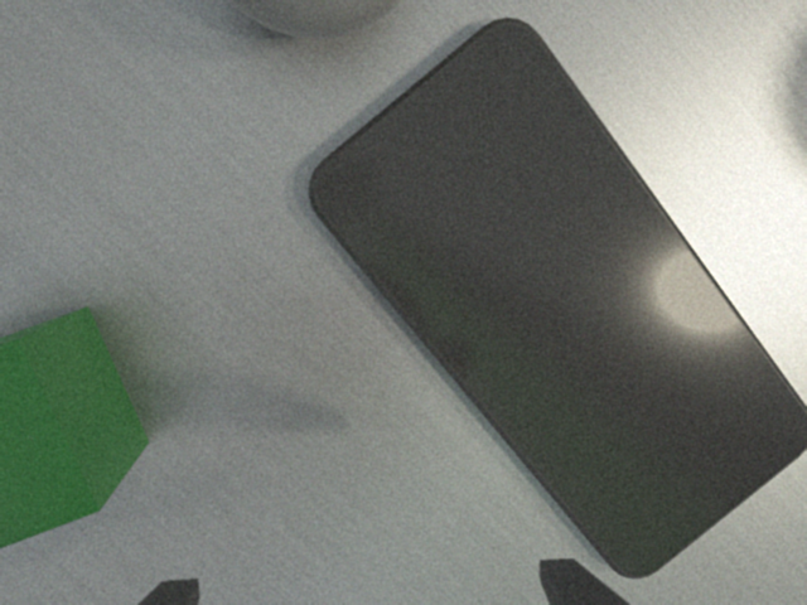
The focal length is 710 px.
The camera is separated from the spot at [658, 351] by 189 mm.
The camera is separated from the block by 144 mm.
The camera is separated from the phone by 184 mm.
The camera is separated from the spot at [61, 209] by 176 mm.
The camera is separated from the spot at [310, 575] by 197 mm.
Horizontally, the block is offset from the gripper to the left.
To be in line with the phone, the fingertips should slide 51 mm to the right.
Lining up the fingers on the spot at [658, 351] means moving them 78 mm to the right and 27 mm up.
